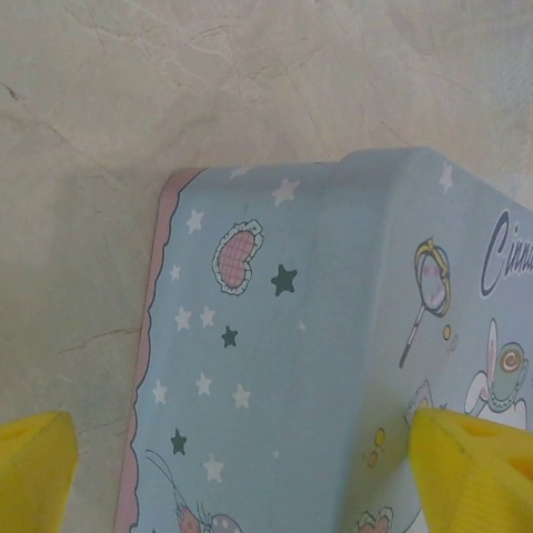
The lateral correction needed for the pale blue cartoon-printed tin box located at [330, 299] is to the right.
